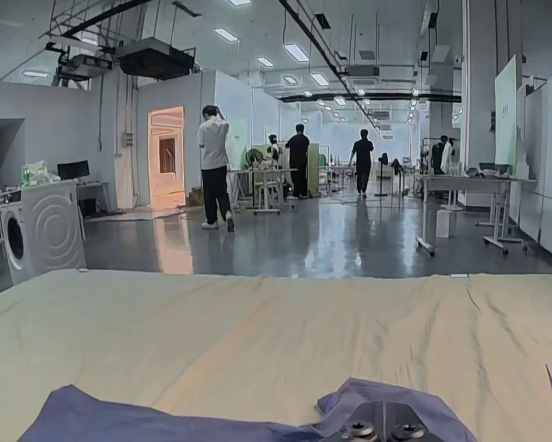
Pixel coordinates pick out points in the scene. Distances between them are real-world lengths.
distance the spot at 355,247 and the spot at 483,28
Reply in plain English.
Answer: Around 4.78 m.
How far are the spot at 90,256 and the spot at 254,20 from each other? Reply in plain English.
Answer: That's roughly 5.72 m.
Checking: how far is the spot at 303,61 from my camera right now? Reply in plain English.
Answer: Roughly 7.35 m from the viewpoint.
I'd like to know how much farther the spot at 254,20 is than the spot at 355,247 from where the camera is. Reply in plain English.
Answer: About 3.46 m further away.
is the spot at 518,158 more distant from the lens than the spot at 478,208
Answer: No.
